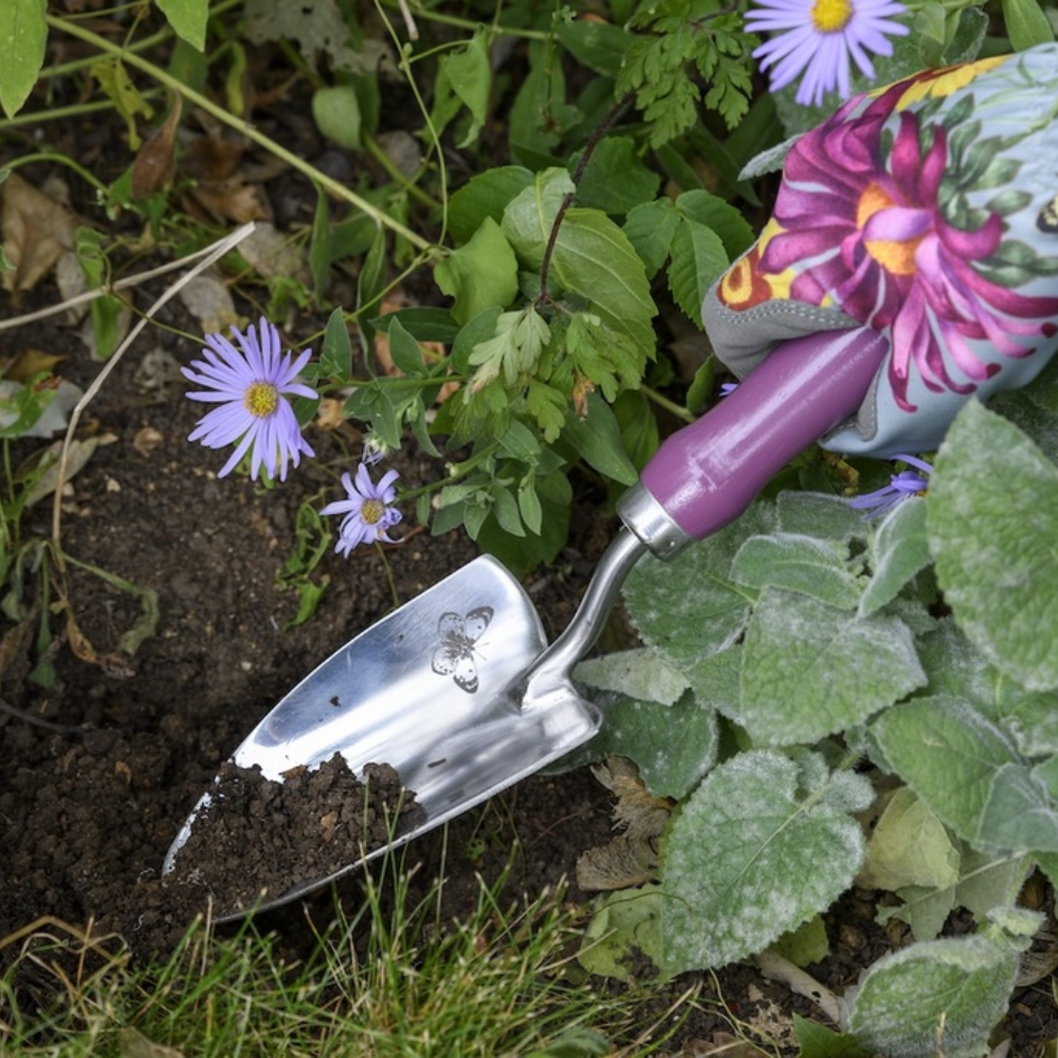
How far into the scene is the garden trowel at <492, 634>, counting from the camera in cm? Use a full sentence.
The z-distance from the camera to the garden trowel at <492, 634> is 68.9 cm.

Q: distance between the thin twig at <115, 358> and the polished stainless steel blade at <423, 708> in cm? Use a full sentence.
As the crow flies, the thin twig at <115, 358> to the polished stainless steel blade at <423, 708> is 14.3 cm.

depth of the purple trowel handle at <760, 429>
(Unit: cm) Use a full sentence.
From the lens, the purple trowel handle at <760, 429> is about 61.3 cm away.

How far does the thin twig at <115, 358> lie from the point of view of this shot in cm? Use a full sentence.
In this image, the depth of the thin twig at <115, 358> is roughly 69.0 cm.

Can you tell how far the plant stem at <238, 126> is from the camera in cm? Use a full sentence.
The camera is separated from the plant stem at <238, 126> by 71.5 cm.

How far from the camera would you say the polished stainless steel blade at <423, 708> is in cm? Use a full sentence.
The picture puts the polished stainless steel blade at <423, 708> at a depth of 68.8 cm.

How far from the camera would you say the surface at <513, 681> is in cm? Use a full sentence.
The distance from the camera to the surface at <513, 681> is 68.4 cm.

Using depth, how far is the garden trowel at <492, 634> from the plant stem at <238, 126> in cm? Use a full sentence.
As the crow flies, the garden trowel at <492, 634> to the plant stem at <238, 126> is 18.1 cm.

